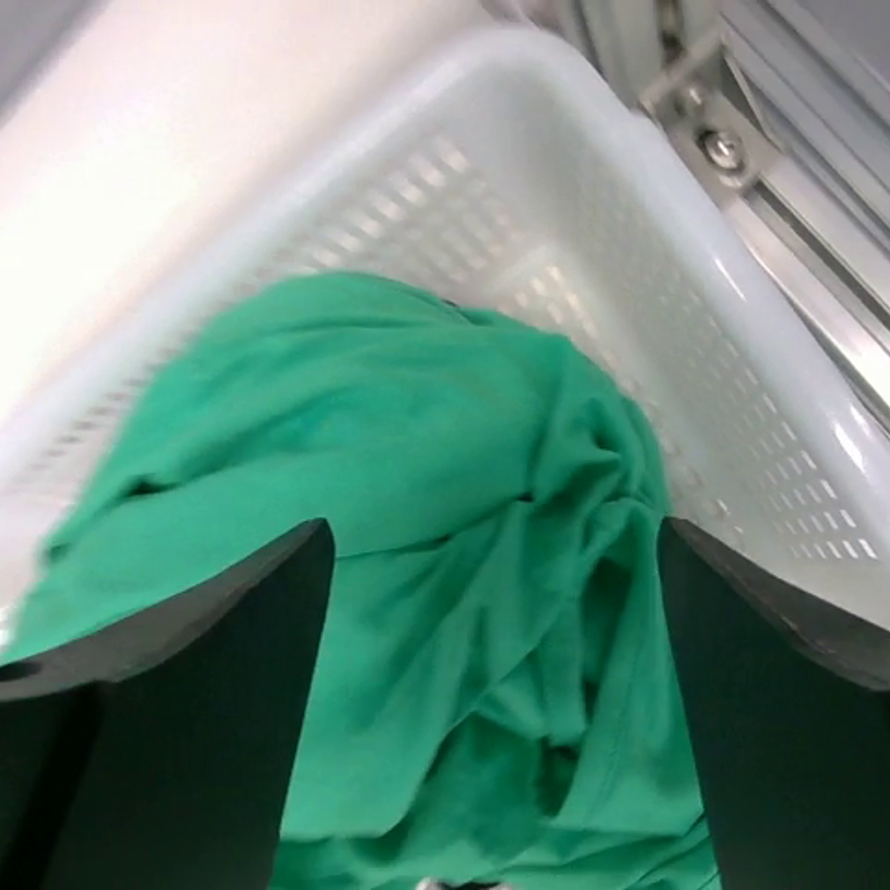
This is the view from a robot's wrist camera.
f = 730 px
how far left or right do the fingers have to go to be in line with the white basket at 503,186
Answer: 3 mm to the right
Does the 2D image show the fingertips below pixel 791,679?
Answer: No
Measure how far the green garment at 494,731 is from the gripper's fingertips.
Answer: Approximately 92 mm
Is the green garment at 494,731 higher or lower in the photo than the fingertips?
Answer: Lower
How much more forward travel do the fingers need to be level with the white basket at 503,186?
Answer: Approximately 191 mm
